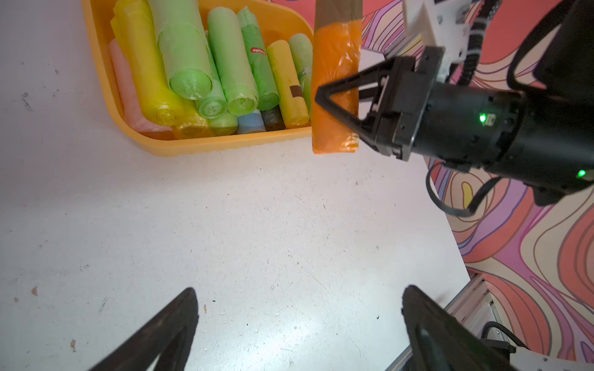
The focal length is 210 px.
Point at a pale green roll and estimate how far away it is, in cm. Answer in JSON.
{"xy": [223, 125], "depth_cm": 30.8}
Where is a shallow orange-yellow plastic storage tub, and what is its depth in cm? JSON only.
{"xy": [287, 19], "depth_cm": 41.3}
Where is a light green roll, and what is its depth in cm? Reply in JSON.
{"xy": [238, 83], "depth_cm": 27.7}
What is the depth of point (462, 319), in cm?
50.9
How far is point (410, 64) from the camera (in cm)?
16.1
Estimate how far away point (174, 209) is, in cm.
28.3
